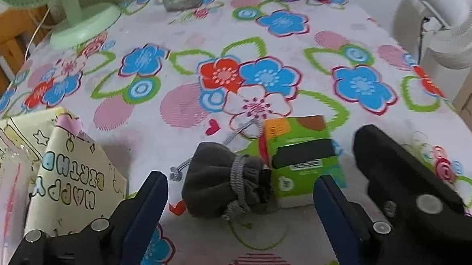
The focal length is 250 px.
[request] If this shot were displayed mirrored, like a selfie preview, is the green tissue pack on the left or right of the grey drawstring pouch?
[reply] left
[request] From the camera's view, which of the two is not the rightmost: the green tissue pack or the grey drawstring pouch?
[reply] the grey drawstring pouch
